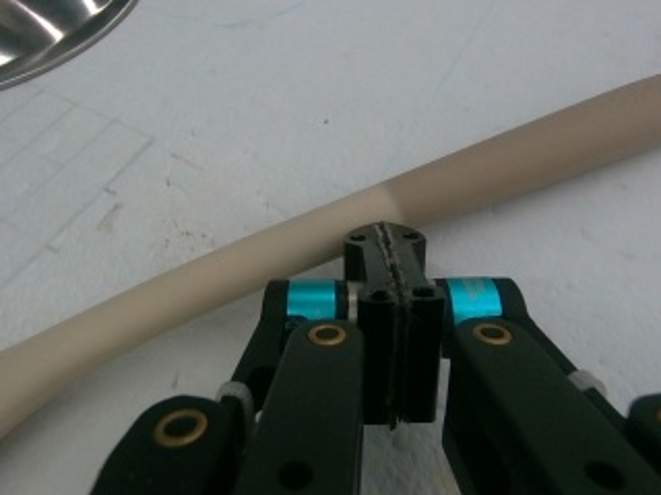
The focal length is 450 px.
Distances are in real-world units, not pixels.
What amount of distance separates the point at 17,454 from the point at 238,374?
2.61 inches

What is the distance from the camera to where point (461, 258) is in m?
0.119

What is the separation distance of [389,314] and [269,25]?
15.3 cm

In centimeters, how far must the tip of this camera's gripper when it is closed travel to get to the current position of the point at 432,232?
2.0

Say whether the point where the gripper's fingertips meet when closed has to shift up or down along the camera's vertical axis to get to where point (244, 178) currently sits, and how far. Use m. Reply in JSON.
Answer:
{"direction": "up", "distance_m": 0.028}

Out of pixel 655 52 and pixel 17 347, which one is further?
pixel 655 52

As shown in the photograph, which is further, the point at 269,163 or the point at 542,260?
the point at 269,163

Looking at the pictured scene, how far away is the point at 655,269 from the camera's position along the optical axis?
11.4 cm

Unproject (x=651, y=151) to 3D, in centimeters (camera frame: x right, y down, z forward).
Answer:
(9.7, -2.9, 13.4)

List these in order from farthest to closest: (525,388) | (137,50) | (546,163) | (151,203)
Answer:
1. (137,50)
2. (151,203)
3. (546,163)
4. (525,388)

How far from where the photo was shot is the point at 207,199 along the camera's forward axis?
0.448 feet

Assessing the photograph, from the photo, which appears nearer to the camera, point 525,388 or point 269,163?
point 525,388

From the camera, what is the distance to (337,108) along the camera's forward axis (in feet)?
0.503

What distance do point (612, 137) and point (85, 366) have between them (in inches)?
5.60

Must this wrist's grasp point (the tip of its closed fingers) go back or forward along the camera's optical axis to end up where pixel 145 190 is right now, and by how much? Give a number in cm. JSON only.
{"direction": "forward", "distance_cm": 2.8}

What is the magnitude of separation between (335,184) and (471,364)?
0.084 m

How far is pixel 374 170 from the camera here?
0.138 meters

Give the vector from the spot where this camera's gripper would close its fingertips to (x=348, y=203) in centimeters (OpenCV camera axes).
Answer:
(-0.6, -1.6, -0.9)

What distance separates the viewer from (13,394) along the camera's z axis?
8.9 centimetres

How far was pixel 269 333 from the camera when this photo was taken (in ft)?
0.254

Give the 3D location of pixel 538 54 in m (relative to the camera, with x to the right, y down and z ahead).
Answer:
(0.075, -0.070, 0.160)

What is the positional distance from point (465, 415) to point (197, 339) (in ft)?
0.197

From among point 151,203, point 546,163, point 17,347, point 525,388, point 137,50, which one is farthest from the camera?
point 137,50

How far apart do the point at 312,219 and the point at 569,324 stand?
6.7 cm

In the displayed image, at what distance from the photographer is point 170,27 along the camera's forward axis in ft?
0.610

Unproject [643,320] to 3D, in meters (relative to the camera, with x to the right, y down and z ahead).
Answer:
(0.076, 0.018, 0.107)

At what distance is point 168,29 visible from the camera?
0.609 feet
